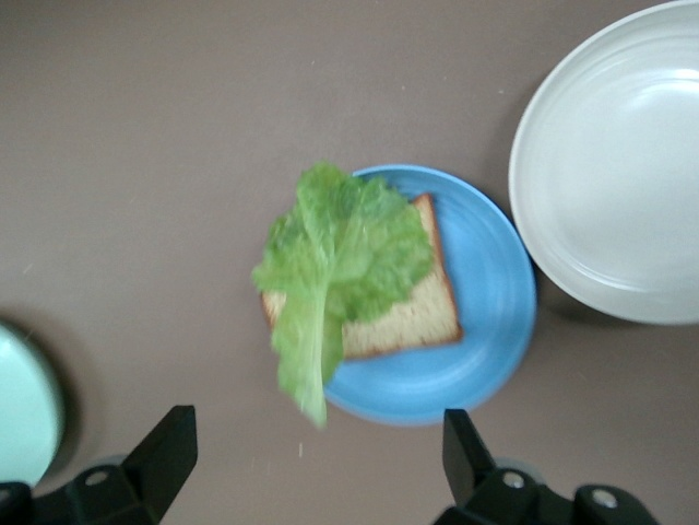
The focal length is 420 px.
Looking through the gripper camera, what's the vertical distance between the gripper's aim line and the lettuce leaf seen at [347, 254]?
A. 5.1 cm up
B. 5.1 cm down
A
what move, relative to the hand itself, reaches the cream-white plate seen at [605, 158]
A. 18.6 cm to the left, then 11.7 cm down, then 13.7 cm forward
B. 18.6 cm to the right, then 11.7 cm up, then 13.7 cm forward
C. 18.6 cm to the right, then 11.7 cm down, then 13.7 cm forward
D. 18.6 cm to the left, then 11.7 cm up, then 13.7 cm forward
B
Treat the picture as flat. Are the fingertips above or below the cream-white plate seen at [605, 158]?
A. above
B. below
B
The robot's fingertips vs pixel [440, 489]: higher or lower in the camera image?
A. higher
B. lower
A
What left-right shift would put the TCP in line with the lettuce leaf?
0.9 cm to the right
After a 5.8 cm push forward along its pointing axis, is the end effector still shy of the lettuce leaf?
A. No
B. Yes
B
